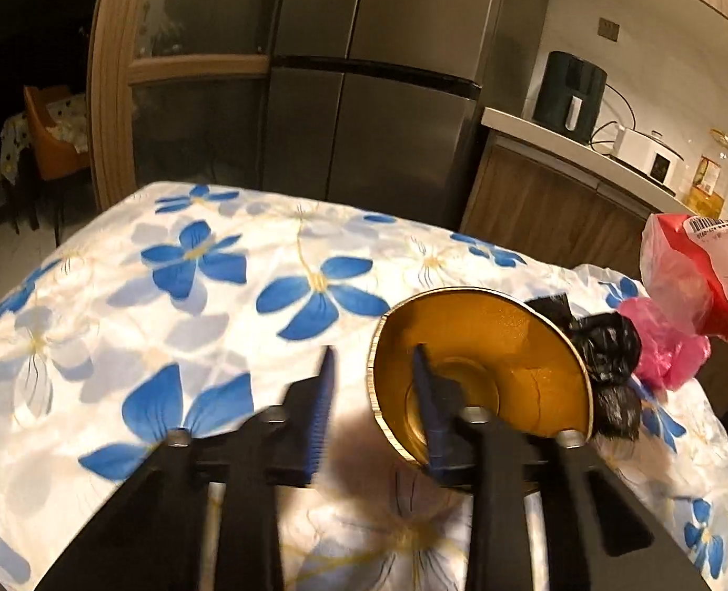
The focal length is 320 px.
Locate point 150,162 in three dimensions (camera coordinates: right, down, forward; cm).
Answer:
(-66.9, -39.9, 76.7)

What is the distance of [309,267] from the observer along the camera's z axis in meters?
0.255

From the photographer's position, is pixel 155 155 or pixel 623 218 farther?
pixel 155 155

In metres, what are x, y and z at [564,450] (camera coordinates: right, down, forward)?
(0.050, 0.040, 0.062)

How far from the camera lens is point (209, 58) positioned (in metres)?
0.698

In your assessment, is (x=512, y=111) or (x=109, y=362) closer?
(x=109, y=362)

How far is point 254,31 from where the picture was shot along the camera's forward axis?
794 millimetres

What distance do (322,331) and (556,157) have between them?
738mm

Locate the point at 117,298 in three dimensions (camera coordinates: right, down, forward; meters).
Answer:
(-0.175, 0.005, 0.178)

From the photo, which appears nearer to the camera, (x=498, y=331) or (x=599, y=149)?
(x=498, y=331)

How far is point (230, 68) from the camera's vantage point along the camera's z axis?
0.779m

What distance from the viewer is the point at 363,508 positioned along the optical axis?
12.1 centimetres

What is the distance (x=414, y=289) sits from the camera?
0.256 metres

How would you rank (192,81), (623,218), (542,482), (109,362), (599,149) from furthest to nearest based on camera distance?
(599,149)
(192,81)
(623,218)
(109,362)
(542,482)

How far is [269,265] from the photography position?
0.247 metres

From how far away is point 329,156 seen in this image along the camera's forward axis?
871 millimetres

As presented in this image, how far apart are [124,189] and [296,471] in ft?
3.362

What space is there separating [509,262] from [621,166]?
52.2cm

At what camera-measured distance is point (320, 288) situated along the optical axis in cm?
23.8

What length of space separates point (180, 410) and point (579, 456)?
16.6 centimetres

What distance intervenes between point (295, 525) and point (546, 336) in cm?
14.1

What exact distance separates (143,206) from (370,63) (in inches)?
25.99

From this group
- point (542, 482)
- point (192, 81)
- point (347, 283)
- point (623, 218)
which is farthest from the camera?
point (192, 81)
